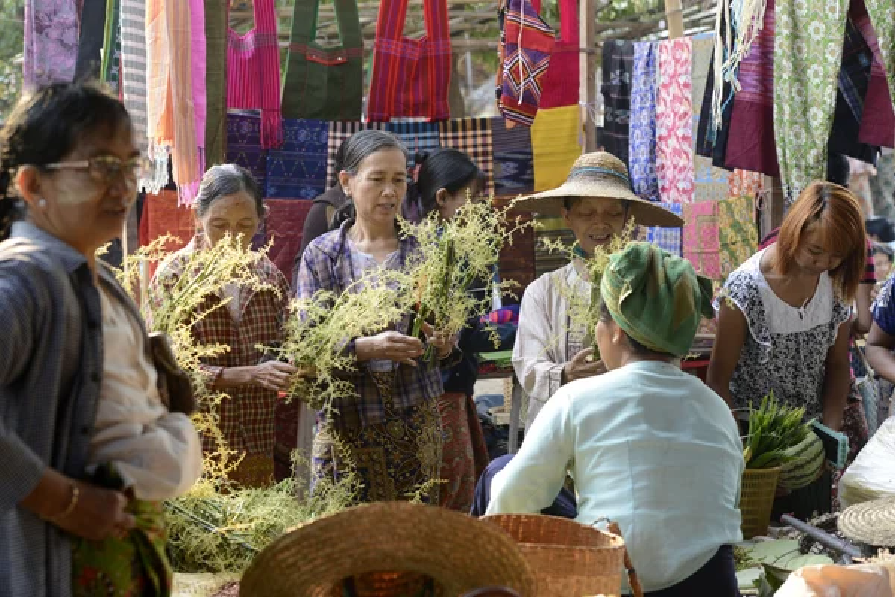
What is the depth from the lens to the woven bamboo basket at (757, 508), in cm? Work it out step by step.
Edges: (761, 468), (755, 536)
Real size parallel to the image plane: about 29.6 cm
Size in the image = sqrt((761 - 755)^2 + (536 - 468)^2) = 68 px
Focal length: about 1080 px
Distance from the camera = focal length * real size / size in the image = 1080 * 29.6 / 68 = 470.1 cm
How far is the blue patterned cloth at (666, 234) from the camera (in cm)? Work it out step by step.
Edges: (671, 203), (672, 254)
Real size parallel to the image plane: about 34.9 cm
Size in the image = sqrt((672 - 671)^2 + (254 - 203)^2) = 51 px
Distance from the camera = focal length * real size / size in the image = 1080 * 34.9 / 51 = 739.1 cm
